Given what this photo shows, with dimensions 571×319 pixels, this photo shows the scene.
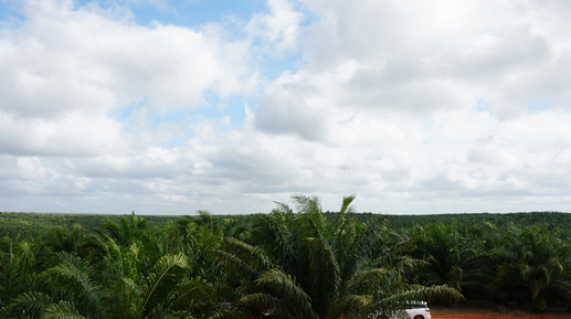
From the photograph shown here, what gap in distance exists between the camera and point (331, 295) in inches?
383

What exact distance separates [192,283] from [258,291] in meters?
2.31

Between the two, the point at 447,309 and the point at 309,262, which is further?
the point at 447,309

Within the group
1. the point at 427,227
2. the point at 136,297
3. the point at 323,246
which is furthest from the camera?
the point at 427,227

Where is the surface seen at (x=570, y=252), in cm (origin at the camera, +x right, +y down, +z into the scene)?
(1423, 466, 1895)

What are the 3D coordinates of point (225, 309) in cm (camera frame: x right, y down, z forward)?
(-138, 349, 877)

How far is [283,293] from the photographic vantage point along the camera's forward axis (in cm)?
923

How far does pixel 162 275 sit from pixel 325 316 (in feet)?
14.3

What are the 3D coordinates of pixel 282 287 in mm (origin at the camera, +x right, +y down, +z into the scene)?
(-79, 3004, 8862)

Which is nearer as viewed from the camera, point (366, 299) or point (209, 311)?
point (366, 299)

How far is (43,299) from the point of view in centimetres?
826

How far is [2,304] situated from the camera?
9638mm

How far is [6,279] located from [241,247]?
6349mm

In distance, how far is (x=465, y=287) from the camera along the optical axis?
21.9 m

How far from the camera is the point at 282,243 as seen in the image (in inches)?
410

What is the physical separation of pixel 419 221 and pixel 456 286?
150 feet

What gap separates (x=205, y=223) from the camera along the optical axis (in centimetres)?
2376

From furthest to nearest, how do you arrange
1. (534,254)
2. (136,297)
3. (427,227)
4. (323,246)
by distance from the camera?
1. (427,227)
2. (534,254)
3. (323,246)
4. (136,297)

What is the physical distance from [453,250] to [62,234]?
23.7 metres

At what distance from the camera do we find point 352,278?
9837 mm

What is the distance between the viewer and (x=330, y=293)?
9.70m

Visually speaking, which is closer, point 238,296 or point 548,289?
point 238,296

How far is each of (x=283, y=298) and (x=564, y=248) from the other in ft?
55.9
